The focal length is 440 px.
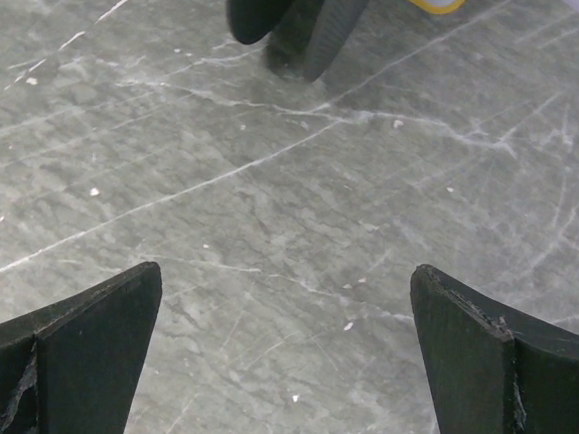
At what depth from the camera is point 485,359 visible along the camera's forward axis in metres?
0.09

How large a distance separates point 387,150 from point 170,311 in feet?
0.75

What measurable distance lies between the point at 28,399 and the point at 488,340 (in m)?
0.09

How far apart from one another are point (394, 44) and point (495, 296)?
0.25 metres

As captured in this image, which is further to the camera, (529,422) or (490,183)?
(490,183)

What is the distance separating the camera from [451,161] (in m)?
0.40

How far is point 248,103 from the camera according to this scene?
38.7cm

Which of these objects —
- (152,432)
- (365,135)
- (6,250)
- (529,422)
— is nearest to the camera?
(529,422)

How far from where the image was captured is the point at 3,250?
32.9cm

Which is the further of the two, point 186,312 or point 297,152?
point 297,152

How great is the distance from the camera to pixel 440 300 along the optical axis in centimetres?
11.6

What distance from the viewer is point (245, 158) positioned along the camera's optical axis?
372mm

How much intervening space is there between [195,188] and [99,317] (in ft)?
0.86

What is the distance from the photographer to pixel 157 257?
342mm

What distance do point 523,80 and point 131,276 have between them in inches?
17.37

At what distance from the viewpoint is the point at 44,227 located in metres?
0.34

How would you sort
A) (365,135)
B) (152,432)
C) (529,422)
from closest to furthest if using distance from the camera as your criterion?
(529,422) → (152,432) → (365,135)

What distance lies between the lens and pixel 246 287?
34.4 centimetres

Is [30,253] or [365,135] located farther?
[365,135]

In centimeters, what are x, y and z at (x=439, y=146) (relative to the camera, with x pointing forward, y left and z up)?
(39.9, -13.8, 6.5)

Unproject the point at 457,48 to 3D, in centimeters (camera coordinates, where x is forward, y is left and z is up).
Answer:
(43.2, -16.8, 16.8)

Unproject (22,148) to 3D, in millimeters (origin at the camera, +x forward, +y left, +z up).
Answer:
(352, 212, 54)

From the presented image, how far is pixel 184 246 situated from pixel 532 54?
395mm
